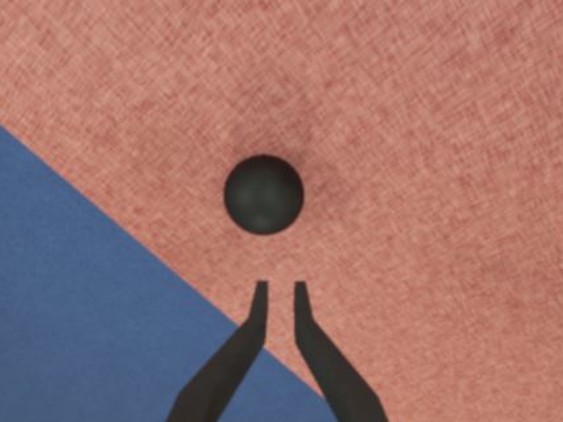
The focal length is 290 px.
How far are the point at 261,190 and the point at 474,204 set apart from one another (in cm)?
20.5

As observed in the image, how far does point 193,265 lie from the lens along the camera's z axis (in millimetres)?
317

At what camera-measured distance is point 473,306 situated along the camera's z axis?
1.059 ft

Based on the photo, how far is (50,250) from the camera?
1103 millimetres

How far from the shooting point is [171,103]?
23.9 centimetres

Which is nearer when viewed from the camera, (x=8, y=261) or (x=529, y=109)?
(x=529, y=109)

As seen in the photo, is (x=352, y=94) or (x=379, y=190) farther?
(x=379, y=190)

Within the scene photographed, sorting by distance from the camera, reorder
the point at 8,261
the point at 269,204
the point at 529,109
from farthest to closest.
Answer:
the point at 8,261, the point at 529,109, the point at 269,204

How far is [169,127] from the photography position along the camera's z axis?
9.78 inches

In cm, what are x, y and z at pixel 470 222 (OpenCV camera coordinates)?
(18.3, 1.1, 27.5)

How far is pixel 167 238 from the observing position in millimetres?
302

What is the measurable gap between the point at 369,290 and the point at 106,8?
1.139ft

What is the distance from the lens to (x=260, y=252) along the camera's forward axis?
30.4 centimetres

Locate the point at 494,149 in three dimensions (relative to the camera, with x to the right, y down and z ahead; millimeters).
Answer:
(182, -53, 242)

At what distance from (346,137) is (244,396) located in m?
1.602

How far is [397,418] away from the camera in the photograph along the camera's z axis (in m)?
0.430

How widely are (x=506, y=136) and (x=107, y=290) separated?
1361 millimetres
